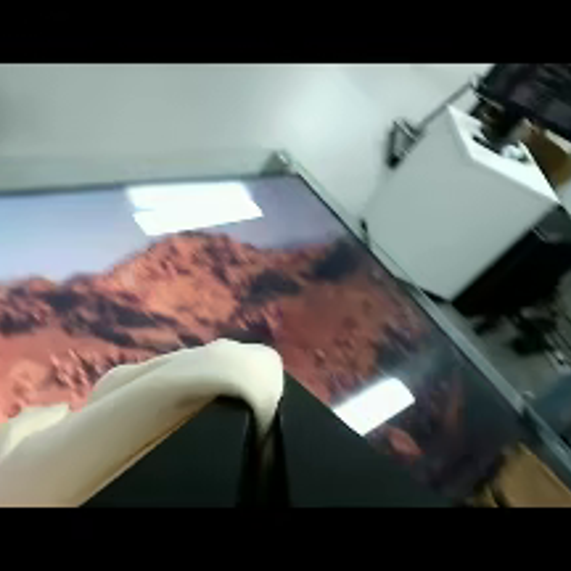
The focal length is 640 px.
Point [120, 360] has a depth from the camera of 74.1 centimetres.
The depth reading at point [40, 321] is 72.7 centimetres.
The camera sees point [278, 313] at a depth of 95.0 centimetres.
